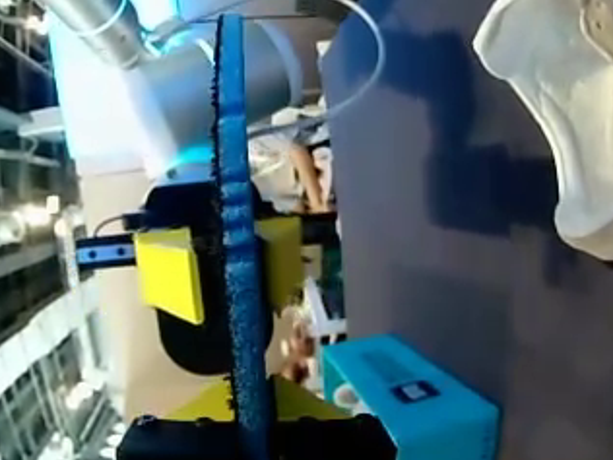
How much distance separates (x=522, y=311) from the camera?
0.387 meters

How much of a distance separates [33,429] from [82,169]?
16.774 ft

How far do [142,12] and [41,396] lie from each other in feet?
19.943

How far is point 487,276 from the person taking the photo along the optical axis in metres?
0.451

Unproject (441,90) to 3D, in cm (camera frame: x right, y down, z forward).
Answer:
(18.2, -18.2, 50.1)

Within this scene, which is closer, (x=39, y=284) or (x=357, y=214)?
(x=357, y=214)

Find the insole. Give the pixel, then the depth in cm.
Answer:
[239, 231], 7.8 cm

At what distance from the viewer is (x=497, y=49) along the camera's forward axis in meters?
0.190

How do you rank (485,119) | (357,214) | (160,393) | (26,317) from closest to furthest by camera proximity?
(485,119) < (357,214) < (160,393) < (26,317)

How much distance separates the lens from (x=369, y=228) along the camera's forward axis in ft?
2.754

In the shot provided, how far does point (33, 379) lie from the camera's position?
4967 millimetres

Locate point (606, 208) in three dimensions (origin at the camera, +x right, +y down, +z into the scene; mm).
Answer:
(159, -10, 174)

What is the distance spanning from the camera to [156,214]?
7.92 inches

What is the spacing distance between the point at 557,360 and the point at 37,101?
7239mm

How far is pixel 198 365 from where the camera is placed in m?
0.220

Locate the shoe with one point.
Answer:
[602, 76]

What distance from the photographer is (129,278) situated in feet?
7.804

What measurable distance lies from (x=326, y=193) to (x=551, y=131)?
164.5 centimetres

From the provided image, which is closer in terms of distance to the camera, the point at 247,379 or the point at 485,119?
the point at 247,379
